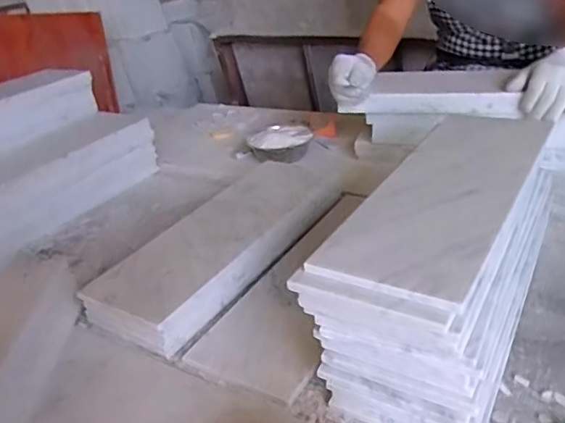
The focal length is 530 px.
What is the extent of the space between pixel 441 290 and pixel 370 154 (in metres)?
0.68

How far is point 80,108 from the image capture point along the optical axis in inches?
47.67

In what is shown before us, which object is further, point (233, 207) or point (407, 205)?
point (233, 207)

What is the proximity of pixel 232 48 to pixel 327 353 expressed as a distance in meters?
2.25

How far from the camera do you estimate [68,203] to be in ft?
3.41

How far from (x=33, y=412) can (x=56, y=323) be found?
12.7cm

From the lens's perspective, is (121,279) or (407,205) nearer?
(407,205)

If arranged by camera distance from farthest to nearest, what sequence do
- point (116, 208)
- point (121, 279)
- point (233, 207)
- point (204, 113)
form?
point (204, 113)
point (116, 208)
point (233, 207)
point (121, 279)

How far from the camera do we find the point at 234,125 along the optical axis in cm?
133.9

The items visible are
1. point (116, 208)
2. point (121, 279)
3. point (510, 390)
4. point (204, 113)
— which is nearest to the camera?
point (510, 390)

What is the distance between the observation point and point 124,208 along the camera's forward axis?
1.07 meters

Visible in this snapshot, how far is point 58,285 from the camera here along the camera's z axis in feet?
2.34

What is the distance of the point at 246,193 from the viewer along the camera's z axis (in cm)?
92.1

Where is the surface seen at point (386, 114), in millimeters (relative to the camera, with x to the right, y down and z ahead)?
(207, -193, 1056)

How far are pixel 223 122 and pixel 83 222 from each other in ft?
1.75

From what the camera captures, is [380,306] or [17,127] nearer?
[380,306]

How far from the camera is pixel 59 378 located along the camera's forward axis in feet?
2.09

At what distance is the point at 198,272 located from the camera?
72.6 cm

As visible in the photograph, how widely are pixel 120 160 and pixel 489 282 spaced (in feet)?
2.65

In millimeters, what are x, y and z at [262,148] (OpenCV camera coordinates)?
(-42, -132, 1112)

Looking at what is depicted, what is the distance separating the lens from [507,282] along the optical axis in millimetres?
583

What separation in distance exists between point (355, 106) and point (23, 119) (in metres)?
0.72

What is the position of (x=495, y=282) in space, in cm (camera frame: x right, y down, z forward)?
(21.6, 7.2, 54.1)
